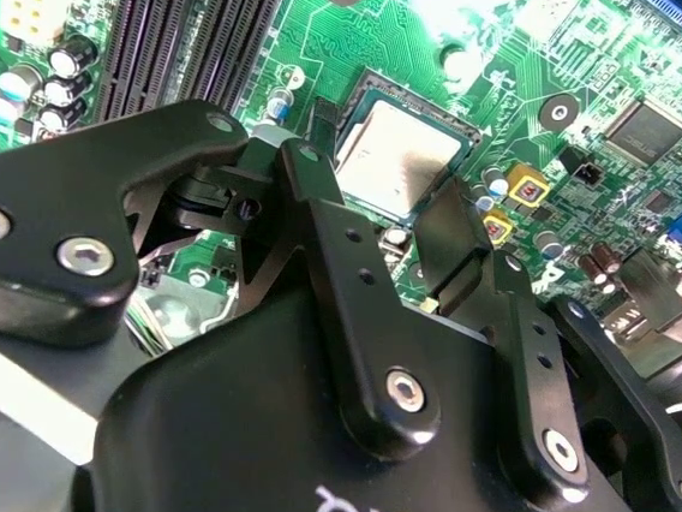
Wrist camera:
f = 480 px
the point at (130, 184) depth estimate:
8.0 cm
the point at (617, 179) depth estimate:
15.9 cm
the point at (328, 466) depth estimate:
6.1 cm
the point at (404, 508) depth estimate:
6.1 cm
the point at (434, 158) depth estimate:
14.9 cm
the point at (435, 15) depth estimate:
12.6 cm
